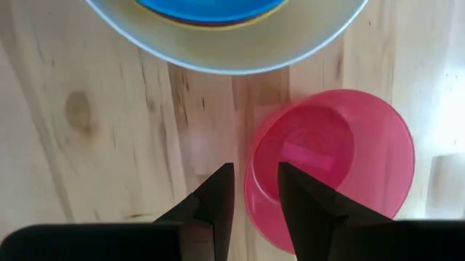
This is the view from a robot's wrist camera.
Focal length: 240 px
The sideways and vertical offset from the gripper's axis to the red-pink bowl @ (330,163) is 0.063 m right and 0.032 m down.
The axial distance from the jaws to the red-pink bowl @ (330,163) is 0.067 m.
